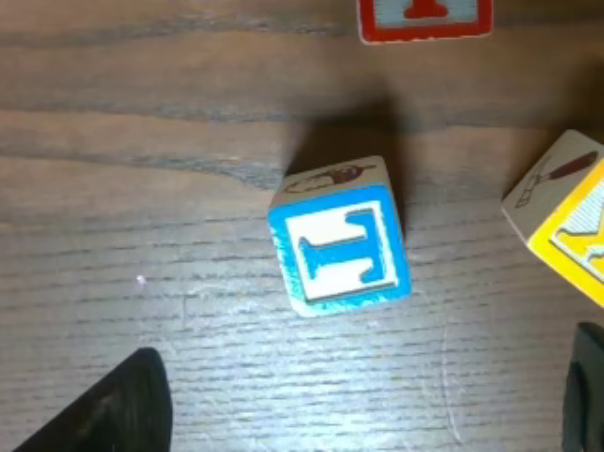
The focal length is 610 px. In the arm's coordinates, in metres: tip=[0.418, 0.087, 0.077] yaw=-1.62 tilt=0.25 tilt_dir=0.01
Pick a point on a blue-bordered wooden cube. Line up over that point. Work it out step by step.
Blue-bordered wooden cube: at (332, 212)
Spot straight below the gripper: (354, 266)
Offset right in the picture: about -0.006 m
Offset up in the picture: about 0.013 m
Picture right, in the arm's axes = (cos(yaw), sin(yaw)) = (cos(-1.62), sin(-1.62)) = (-0.049, -0.999)
Picture up, in the arm's axes = (-sin(yaw), cos(yaw)) = (0.999, -0.049)
Move = offset right * picture right + offset up * picture up = -0.006 * (-0.049, -0.999) + 0.013 * (0.999, -0.049) = (0.013, 0.005) m
Target = tip + move = (0.418, 0.087) + (0.013, 0.005) = (0.431, 0.092) m
Length of the move = sqrt(0.013^2 + 0.005^2) = 0.014 m
Lined up to begin with (within 0.02 m)? 0.014 < 0.02, so yes
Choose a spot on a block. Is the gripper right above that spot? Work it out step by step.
Block: at (595, 220)
Spot straight below the gripper: (354, 266)
Offset right in the picture: about 0.057 m
Offset up in the picture: about 0.012 m
Picture right, in the arm's axes = (cos(yaw), sin(yaw)) = (cos(-1.62), sin(-1.62)) = (-0.049, -0.999)
Picture up, in the arm's axes = (-sin(yaw), cos(yaw)) = (0.999, -0.049)
Move = offset right * picture right + offset up * picture up = 0.057 * (-0.049, -0.999) + 0.012 * (0.999, -0.049) = (0.009, -0.058) m
Target = tip + move = (0.418, 0.087) + (0.009, -0.058) = (0.427, 0.029) m
Length of the move = sqrt(0.009^2 + (-0.058)^2) = 0.059 m
Lined up (within 0.02 m)? 0.059 >= 0.02, so no
